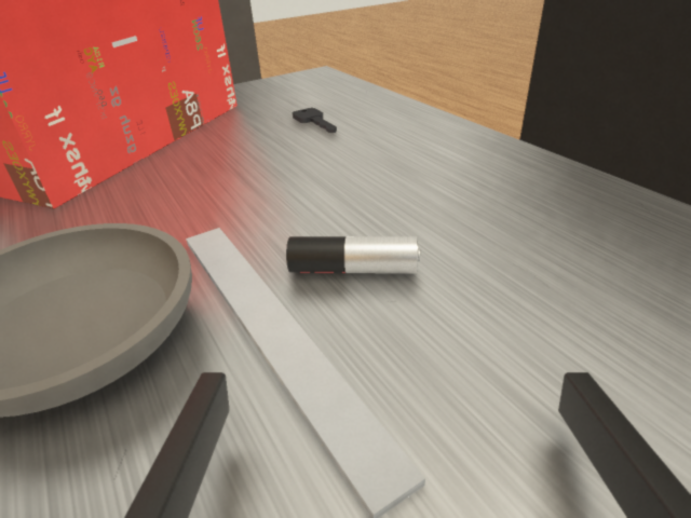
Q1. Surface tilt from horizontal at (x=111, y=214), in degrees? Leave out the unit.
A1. 0

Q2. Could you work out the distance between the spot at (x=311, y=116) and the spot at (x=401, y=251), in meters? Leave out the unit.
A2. 0.187

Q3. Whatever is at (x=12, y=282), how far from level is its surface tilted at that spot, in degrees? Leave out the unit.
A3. 50

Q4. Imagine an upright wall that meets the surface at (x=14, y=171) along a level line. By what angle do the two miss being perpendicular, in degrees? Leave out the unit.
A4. 90

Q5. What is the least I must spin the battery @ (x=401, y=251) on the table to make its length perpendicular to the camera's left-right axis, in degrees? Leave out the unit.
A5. 84

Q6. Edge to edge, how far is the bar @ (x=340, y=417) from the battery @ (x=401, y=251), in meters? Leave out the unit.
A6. 0.010

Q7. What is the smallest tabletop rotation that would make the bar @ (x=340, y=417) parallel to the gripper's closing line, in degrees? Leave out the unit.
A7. 57

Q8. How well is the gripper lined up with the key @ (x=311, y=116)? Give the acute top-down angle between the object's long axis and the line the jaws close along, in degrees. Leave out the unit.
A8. 58

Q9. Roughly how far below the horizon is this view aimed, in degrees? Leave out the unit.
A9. 36

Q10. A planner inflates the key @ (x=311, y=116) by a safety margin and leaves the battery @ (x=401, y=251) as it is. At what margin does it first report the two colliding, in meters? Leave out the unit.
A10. 0.140

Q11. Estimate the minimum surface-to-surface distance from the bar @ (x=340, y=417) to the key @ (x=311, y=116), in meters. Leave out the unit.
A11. 0.128

